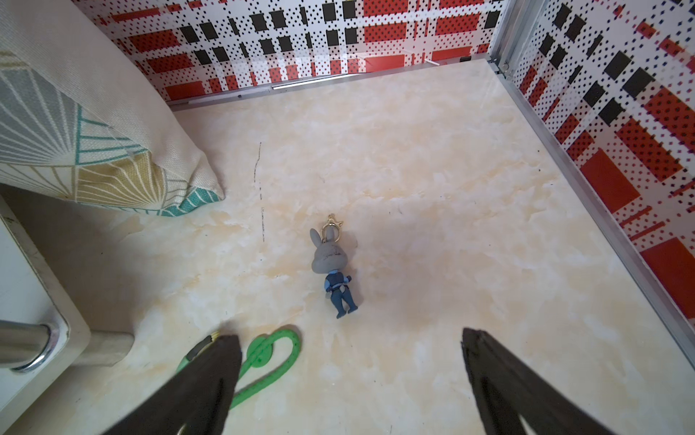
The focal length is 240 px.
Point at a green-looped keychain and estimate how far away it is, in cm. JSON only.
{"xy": [259, 352], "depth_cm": 21.6}
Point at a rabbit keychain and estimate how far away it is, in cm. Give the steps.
Pixel: (329, 256)
Endpoints: (323, 226), (340, 317)
Size in pixels = √((340 − 323)² + (317 − 226)²) = 93 px
Physical size ≈ 9.4 cm
Depth = focal length × physical size ÷ size in pixels = 240 × 9.4 ÷ 93 = 24.3 cm
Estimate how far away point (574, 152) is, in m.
0.346
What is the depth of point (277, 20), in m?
0.380
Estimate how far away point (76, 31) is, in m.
0.195
